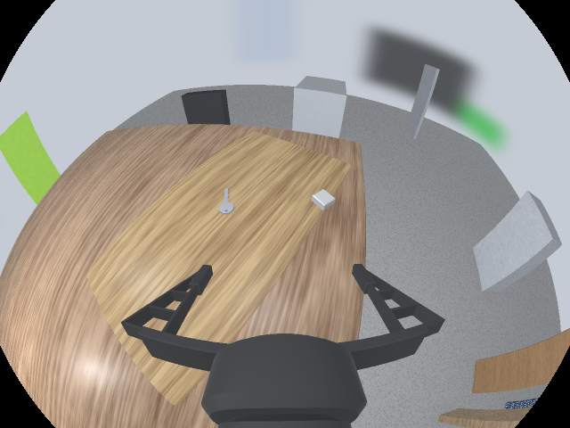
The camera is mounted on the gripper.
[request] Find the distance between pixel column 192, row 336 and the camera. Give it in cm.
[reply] 17.5 centimeters
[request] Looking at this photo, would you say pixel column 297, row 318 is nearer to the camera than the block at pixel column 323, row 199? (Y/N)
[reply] Y
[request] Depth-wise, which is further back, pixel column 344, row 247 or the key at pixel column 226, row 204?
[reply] the key at pixel column 226, row 204
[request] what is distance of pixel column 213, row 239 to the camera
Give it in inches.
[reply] 10.2 inches
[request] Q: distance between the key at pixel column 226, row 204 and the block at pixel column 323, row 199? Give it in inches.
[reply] 5.9 inches
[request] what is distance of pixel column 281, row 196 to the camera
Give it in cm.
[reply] 31.2 centimeters
